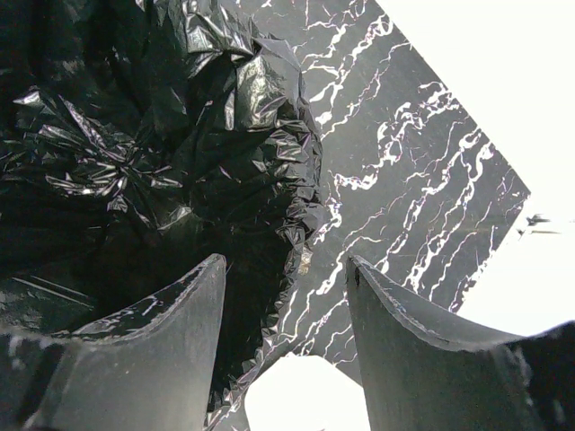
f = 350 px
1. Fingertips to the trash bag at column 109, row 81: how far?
I'd put it at 191 mm.
